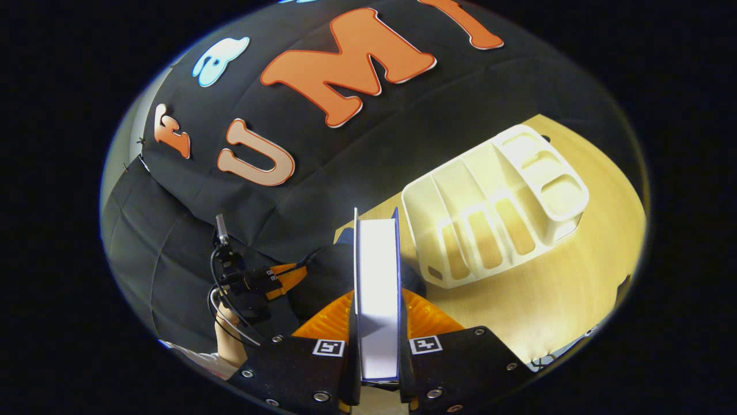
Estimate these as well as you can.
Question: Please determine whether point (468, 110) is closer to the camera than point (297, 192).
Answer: Yes.

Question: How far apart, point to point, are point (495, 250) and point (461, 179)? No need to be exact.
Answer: 21 cm.

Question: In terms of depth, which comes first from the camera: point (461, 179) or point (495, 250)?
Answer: Point (495, 250).

